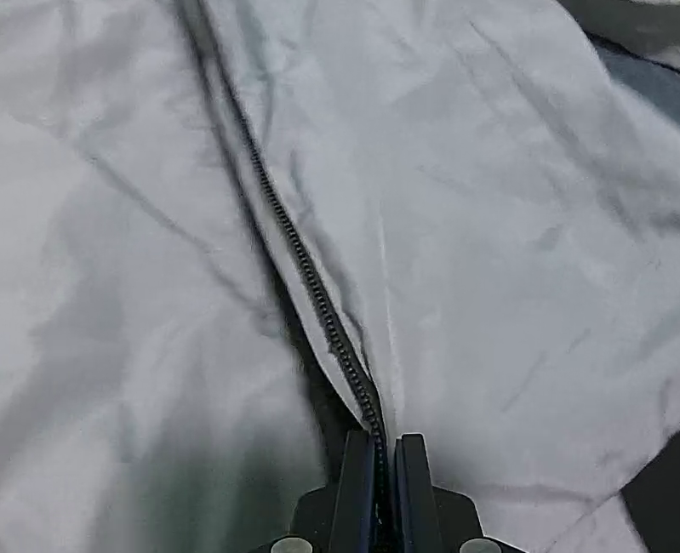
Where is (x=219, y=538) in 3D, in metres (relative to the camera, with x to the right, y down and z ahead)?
(-0.037, 0.076, 0.137)

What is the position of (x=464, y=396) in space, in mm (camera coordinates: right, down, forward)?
(38, 37, 155)

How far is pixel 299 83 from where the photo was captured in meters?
0.20

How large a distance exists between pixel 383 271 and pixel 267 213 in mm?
43

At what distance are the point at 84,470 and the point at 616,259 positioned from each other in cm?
21.8

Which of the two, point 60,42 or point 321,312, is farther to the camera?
point 60,42

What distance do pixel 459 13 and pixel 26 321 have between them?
24.3 cm

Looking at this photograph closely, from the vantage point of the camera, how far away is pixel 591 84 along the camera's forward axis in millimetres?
225

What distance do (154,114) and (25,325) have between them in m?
0.10

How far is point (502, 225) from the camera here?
0.20 metres

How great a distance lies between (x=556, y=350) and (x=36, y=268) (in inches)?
7.37

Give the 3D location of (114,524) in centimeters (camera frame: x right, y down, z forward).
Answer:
(-6.7, 7.1, 13.1)

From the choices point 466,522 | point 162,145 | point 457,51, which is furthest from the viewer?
point 457,51

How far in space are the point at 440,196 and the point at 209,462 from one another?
0.13m

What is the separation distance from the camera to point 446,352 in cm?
16.0

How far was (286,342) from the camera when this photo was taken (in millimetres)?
173

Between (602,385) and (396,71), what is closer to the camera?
(602,385)

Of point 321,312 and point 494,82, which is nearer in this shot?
point 321,312

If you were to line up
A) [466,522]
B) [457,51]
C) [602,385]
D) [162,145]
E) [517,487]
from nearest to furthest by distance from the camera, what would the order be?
[466,522], [517,487], [602,385], [162,145], [457,51]

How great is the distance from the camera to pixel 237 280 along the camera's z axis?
7.09 inches

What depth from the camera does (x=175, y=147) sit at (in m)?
0.20

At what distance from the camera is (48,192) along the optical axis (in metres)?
0.18

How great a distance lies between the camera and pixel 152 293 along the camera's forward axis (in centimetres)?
17.2
